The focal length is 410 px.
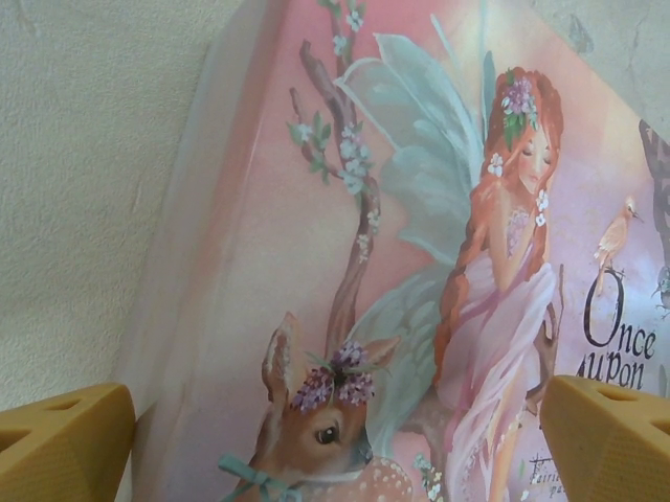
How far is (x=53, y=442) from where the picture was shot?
0.226ft

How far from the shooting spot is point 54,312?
12.7cm

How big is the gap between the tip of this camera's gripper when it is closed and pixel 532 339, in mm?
62

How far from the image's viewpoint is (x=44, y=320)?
0.412ft

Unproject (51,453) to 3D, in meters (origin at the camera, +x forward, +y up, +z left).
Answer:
(0.069, -0.035, 0.047)

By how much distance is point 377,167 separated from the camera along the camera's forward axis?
0.083 m

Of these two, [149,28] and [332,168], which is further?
[149,28]

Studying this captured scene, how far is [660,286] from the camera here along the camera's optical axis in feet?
0.526

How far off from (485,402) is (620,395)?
3.5 centimetres

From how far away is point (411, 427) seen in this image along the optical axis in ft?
0.306

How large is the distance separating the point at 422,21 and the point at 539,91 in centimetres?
4.5

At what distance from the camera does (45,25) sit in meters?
0.122

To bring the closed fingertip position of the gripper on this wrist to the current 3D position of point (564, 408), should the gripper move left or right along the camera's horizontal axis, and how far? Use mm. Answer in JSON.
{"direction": "right", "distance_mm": 49}

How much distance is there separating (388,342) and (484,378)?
36mm

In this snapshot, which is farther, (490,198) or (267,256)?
(490,198)

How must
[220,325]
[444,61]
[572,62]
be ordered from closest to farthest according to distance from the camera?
[220,325], [444,61], [572,62]

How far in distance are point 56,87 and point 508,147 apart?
13.4cm

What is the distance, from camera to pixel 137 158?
5.39 inches

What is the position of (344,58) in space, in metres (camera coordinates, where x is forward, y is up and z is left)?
(0.078, 0.037, -0.003)

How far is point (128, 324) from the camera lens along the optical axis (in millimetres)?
138

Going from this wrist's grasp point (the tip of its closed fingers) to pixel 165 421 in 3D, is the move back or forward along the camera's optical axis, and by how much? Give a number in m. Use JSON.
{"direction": "back", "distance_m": 0.023}

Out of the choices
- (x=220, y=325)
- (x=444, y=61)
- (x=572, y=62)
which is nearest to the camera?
(x=220, y=325)

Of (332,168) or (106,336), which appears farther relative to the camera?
(106,336)

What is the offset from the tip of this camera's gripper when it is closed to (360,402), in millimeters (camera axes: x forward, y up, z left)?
(-9, 2, -5)

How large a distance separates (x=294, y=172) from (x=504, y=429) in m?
0.093

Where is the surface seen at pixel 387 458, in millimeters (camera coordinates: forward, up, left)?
(90, -47, -13)

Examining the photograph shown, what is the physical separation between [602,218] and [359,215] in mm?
98
